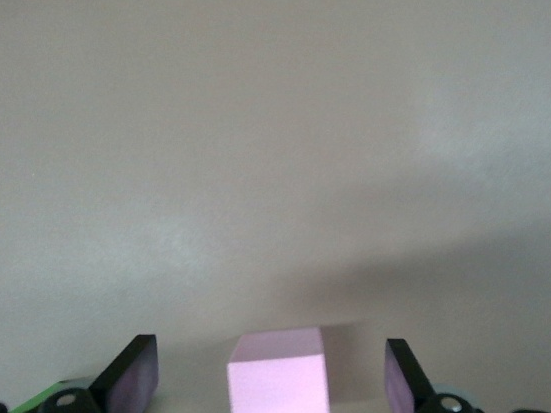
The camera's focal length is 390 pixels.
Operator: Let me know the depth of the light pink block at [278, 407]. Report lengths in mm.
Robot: 233 millimetres.
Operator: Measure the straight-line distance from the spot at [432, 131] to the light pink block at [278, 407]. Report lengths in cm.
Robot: 22.4 centimetres.
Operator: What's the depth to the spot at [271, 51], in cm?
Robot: 30.6 centimetres.
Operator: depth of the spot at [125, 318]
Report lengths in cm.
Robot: 30.9 centimetres.
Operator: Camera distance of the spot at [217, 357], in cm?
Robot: 30.1 centimetres.
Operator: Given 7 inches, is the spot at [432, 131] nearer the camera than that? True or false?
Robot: False.
